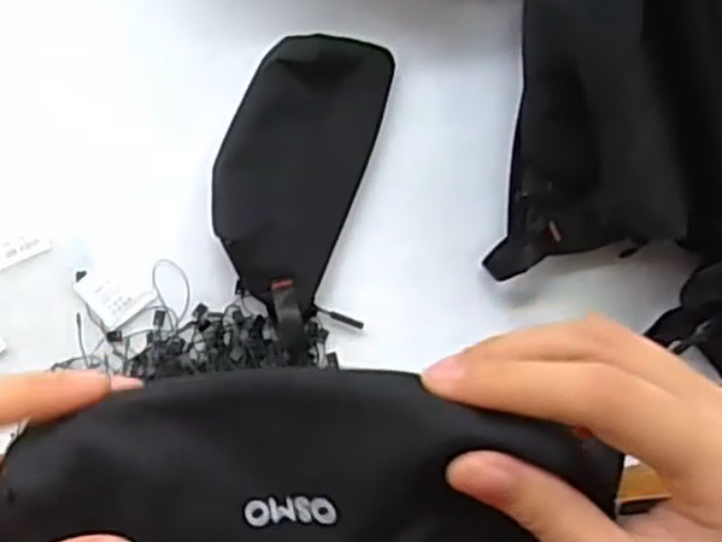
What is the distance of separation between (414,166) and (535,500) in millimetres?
397

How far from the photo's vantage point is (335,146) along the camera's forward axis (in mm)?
568

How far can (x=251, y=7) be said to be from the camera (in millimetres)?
633

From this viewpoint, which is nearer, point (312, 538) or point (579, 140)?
point (312, 538)

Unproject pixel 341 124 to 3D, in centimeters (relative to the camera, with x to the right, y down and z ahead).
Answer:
(-1.6, -9.7, 56.9)

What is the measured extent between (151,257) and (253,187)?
0.086 metres

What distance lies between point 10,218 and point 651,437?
45.2cm

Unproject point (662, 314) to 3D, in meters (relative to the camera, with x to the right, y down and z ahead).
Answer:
(0.193, 0.030, 0.580)

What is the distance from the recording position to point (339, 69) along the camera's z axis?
1.857 feet

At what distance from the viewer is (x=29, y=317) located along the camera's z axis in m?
0.532

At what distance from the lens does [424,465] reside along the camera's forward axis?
0.747 ft

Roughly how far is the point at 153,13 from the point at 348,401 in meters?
0.479

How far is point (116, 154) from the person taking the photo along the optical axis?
0.580m

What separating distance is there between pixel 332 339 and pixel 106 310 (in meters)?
0.153

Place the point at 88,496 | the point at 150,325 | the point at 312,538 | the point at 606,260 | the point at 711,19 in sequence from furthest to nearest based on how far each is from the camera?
the point at 606,260 > the point at 150,325 > the point at 711,19 > the point at 312,538 > the point at 88,496

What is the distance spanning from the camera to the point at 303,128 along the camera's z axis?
1.832 ft

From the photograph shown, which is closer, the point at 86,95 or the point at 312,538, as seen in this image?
the point at 312,538

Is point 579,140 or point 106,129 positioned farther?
point 106,129

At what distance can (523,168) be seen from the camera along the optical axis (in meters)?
0.581

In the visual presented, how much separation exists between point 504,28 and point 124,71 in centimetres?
27.4

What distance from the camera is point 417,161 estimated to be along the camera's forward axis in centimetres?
60.2

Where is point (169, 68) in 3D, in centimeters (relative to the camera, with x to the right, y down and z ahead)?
(-14.4, -15.0, 61.7)

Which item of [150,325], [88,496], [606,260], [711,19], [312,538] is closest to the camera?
[88,496]
